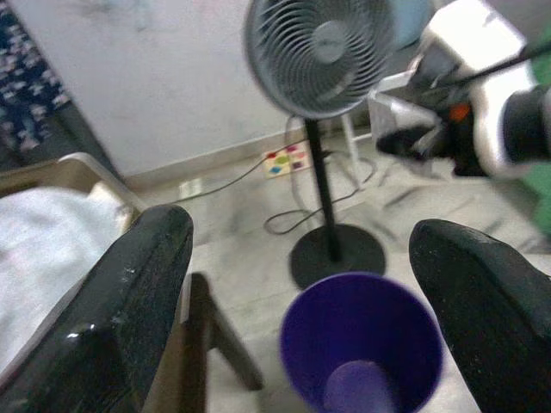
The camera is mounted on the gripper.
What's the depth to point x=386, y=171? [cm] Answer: The camera is 131.5 centimeters from point x=386, y=171.
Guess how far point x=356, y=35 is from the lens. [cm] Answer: Depth: 58.1 centimeters.
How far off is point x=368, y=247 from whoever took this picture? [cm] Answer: That's 105.2 centimeters.
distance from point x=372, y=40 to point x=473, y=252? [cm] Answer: It's about 61.5 centimeters.
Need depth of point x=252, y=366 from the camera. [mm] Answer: Roughly 779 millimeters.
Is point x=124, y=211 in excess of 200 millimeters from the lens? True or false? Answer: True
